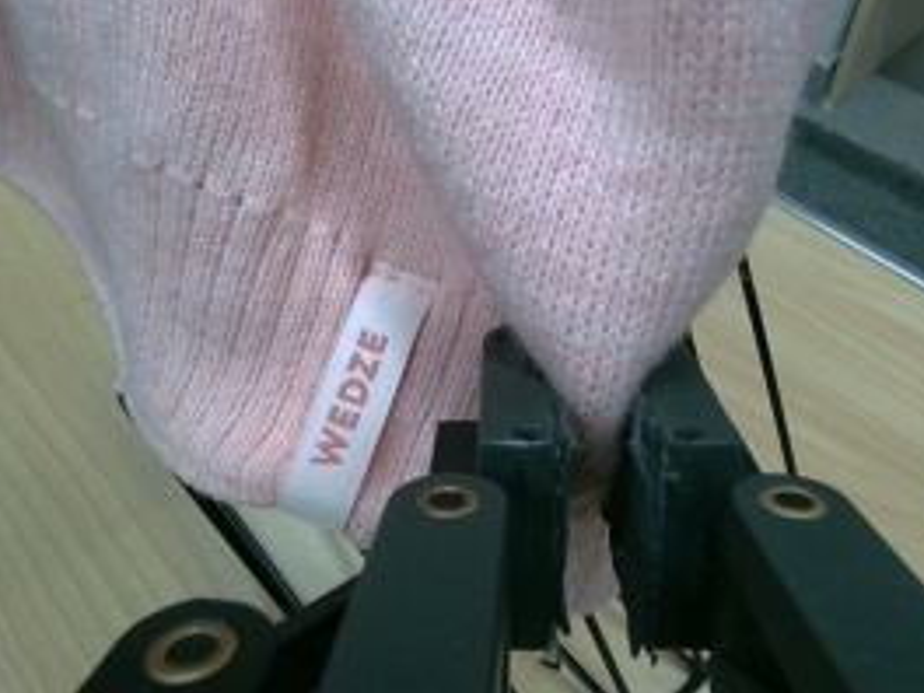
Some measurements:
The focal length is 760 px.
Which vertical direction in the frame gets the fabric at x=288, y=96 over to the white WEDZE label? Answer in JSON.
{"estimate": "down"}

Is the width of the white WEDZE label shorter than 3 centimetres? Answer in JSON.
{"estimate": true}

With the gripper camera fixed, should the fabric at x=288, y=96 be shifted right or left to centre it horizontally? Answer in JSON.
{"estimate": "right"}

